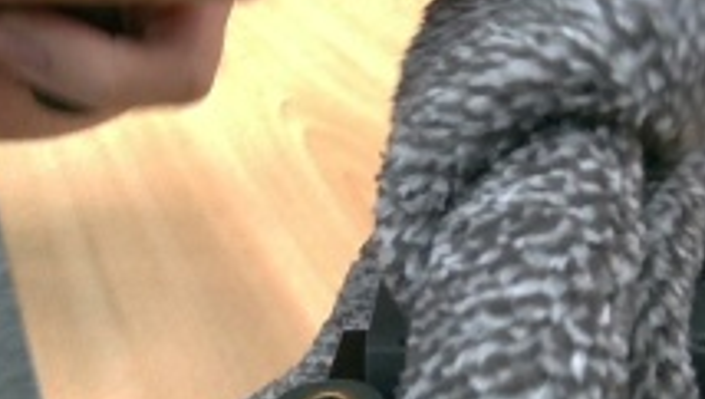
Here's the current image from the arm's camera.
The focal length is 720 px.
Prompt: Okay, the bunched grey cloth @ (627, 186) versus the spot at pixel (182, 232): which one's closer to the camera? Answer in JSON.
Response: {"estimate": "bunched grey cloth @ (627, 186)"}

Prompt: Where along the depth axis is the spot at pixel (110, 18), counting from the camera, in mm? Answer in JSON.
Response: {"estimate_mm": 168}

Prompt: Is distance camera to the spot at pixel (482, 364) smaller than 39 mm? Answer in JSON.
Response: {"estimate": false}

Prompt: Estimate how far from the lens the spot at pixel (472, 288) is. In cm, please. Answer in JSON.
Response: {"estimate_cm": 6.7}

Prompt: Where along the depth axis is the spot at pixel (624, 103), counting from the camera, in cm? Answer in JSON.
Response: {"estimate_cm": 7.6}

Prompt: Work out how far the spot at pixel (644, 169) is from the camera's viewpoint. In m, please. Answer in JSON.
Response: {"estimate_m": 0.080}

